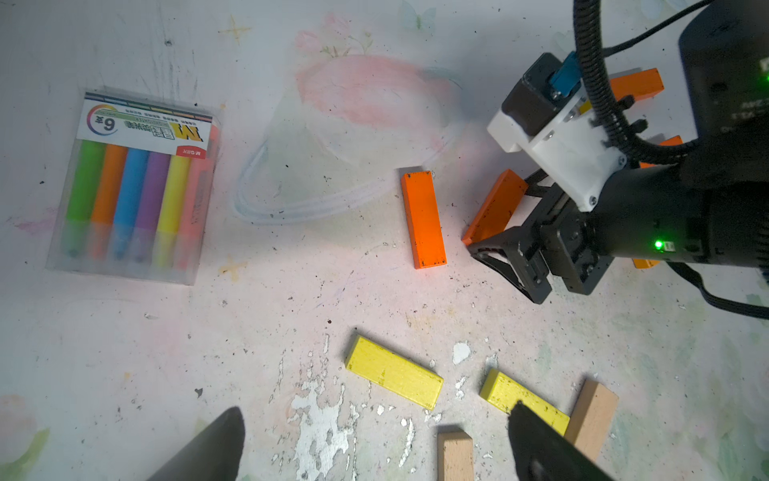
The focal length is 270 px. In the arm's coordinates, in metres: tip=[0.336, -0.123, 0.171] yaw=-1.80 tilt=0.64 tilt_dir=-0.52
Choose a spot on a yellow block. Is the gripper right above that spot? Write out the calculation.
Yellow block: at (372, 361)
Spot straight below the gripper: (341, 338)
Error right in the picture ≈ 0.027 m
Error up in the picture ≈ -0.018 m
Picture right, in the arm's axes = (cos(yaw), sin(yaw)) = (cos(-1.80), sin(-1.80)) = (-0.227, -0.974)
Picture up, in the arm's axes = (-sin(yaw), cos(yaw)) = (0.974, -0.227)
Move = error right × picture right + error up × picture up = 0.027 × (-0.227, -0.974) + (-0.018) × (0.974, -0.227) = (-0.024, -0.022) m
Goal = tip + move = (0.336, -0.123) + (-0.024, -0.022) = (0.312, -0.145) m
Length of the move = √((-0.024)² + (-0.022)²) = 0.033 m
Lined up (within 0.02 m)? 0.033 ≥ 0.02, so no
